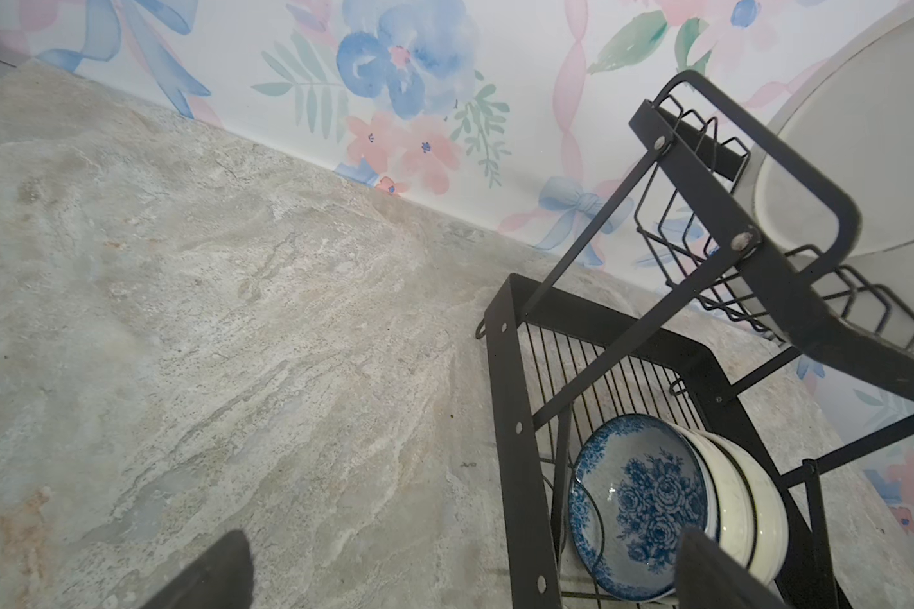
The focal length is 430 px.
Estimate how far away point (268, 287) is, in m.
0.370
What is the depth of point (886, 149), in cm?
21.6
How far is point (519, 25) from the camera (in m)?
0.461
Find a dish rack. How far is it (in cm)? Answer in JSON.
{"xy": [566, 333], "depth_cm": 48.0}
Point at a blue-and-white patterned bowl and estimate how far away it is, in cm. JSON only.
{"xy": [638, 493], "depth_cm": 34.7}
